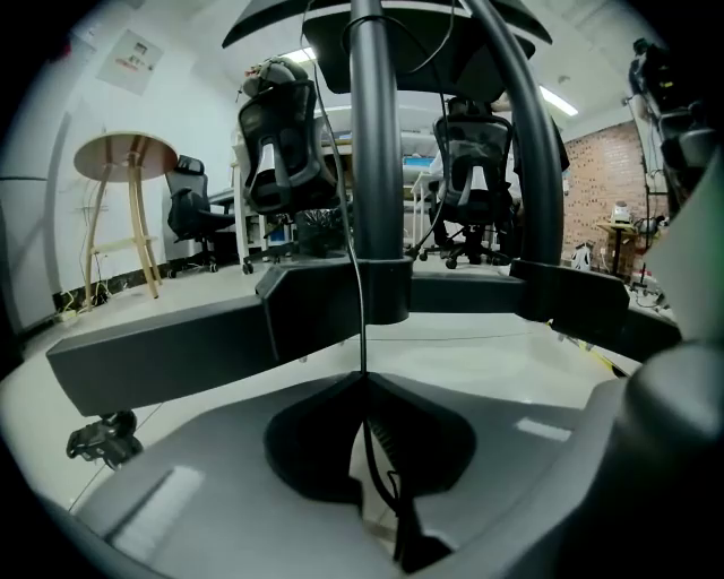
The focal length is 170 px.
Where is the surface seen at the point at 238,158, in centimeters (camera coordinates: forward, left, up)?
(76.6, 77.0, 81.9)

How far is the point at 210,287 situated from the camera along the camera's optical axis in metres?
0.626

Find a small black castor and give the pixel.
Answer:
[103, 439]

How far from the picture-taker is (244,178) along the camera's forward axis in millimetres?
801

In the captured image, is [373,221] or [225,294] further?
[225,294]

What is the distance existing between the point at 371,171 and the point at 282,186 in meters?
0.775

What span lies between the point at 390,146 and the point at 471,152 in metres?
1.246

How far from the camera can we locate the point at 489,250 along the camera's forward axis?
1.026 meters

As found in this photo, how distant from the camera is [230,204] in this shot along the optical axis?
1378mm

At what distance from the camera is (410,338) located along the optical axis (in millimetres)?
277

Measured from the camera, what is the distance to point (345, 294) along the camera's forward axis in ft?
0.437

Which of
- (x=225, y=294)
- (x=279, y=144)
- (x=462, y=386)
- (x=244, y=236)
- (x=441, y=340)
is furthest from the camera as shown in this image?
(x=244, y=236)

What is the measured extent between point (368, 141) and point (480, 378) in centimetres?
29.3

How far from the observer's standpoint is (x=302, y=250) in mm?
687

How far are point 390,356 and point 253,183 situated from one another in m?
0.986

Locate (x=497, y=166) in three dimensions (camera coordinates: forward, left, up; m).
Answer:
(0.795, -0.888, 0.810)

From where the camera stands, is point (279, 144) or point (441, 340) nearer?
point (441, 340)

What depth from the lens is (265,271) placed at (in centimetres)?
94.9
